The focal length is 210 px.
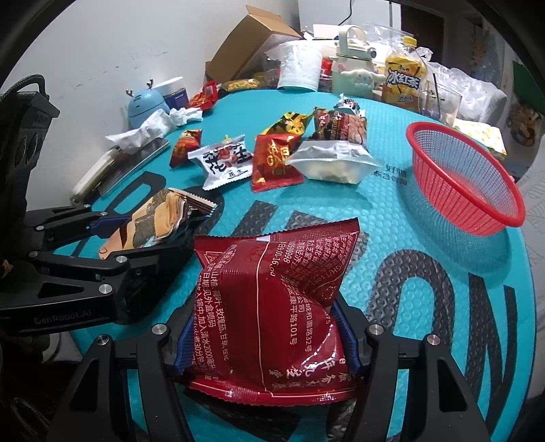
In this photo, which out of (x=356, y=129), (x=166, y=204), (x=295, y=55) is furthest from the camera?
(x=295, y=55)

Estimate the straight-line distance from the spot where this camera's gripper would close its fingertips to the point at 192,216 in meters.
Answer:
0.073

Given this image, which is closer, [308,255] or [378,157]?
[308,255]

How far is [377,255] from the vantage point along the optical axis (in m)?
0.151

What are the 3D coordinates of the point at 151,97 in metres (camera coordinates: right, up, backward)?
(-0.228, 0.265, -0.301)

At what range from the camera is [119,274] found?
9.2 centimetres

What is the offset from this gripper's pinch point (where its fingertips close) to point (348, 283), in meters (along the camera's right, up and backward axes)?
(0.057, 0.000, -0.012)

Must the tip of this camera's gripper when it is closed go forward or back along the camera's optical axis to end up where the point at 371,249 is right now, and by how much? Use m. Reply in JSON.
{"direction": "forward", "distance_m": 0.026}

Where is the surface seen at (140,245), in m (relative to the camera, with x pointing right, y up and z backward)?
(-0.090, -0.009, -0.129)

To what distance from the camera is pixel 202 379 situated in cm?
7.2

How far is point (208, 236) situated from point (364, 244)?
0.395 feet

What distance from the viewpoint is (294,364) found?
2.85 inches

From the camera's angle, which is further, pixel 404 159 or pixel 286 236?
pixel 404 159

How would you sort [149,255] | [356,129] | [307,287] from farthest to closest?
[356,129], [149,255], [307,287]

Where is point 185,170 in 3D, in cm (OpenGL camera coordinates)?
(-10.7, 8.1, -25.2)

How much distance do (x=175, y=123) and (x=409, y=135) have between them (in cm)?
37.8

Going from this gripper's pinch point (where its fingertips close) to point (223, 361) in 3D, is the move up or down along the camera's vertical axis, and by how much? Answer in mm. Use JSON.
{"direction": "down", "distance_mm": 19}

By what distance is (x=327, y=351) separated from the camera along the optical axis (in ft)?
0.240

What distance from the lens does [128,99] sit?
1.012ft

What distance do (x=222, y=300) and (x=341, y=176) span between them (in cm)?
16.9

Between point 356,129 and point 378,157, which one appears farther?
point 378,157

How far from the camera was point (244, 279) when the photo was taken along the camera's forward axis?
0.080 meters

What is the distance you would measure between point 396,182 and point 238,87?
442mm

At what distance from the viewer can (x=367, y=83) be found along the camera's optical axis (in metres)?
0.307

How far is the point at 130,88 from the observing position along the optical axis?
0.299m

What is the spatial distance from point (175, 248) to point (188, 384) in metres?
0.088

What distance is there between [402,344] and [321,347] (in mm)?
36
